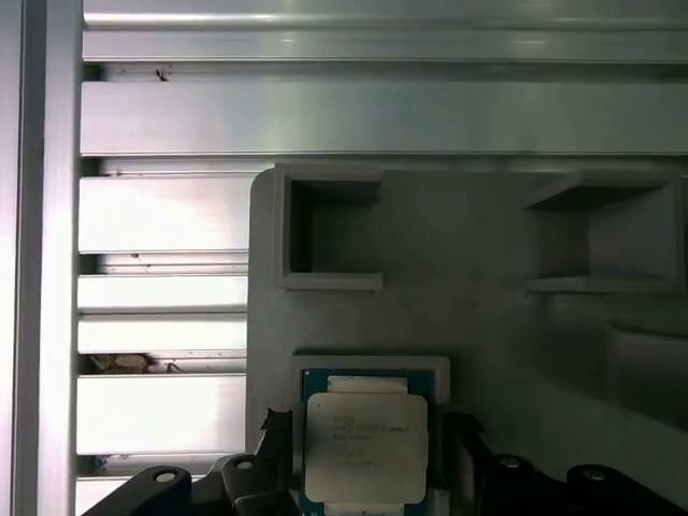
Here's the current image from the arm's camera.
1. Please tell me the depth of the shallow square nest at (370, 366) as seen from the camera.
I'd say 153mm.
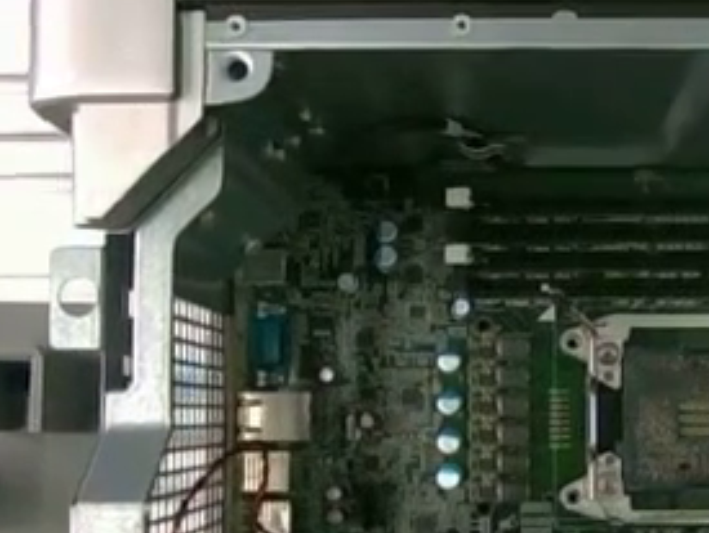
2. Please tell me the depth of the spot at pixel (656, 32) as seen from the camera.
I'd say 225mm.
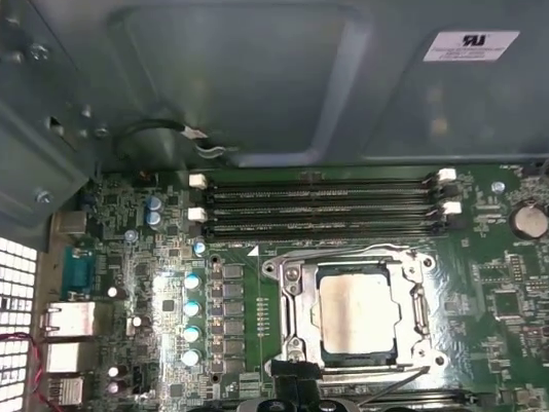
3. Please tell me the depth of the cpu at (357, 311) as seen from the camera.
I'd say 227mm.
